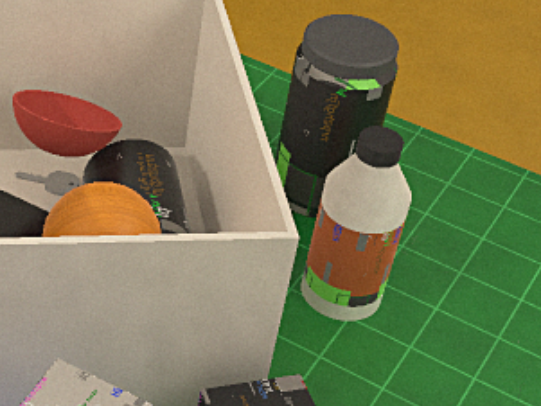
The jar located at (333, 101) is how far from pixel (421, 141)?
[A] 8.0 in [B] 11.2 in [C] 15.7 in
[A]
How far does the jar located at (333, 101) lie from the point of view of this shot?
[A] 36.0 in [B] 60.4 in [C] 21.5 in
[A]
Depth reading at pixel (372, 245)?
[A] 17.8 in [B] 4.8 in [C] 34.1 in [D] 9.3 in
[C]
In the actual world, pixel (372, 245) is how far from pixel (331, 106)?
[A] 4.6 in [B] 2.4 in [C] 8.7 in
[A]
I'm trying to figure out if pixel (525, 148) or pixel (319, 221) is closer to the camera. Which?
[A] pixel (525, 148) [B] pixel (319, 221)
[B]
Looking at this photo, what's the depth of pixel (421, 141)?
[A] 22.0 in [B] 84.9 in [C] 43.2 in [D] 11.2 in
[C]
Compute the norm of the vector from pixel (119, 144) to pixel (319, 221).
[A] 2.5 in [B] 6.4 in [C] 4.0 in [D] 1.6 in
[B]
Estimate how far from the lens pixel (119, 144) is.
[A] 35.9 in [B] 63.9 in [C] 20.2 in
[A]
